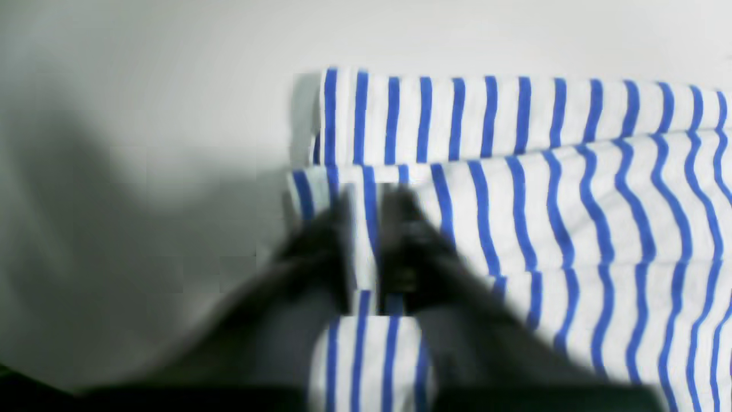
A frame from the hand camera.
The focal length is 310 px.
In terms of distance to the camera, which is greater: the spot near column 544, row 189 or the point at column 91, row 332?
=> the point at column 91, row 332
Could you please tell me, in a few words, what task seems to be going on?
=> Folding or handling fabric
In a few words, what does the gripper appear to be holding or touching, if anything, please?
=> Possibly the striped cloth beneath it
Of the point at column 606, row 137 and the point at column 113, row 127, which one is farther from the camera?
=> the point at column 113, row 127
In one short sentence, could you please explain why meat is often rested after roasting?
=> Resting helps the meat keep its juices when it is cut.
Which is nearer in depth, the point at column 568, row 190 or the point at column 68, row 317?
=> the point at column 568, row 190
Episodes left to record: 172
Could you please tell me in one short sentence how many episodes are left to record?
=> There are 172 episodes left to record.
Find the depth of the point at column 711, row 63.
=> about 15.7 centimetres
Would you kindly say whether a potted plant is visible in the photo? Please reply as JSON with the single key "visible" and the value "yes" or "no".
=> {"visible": "no"}
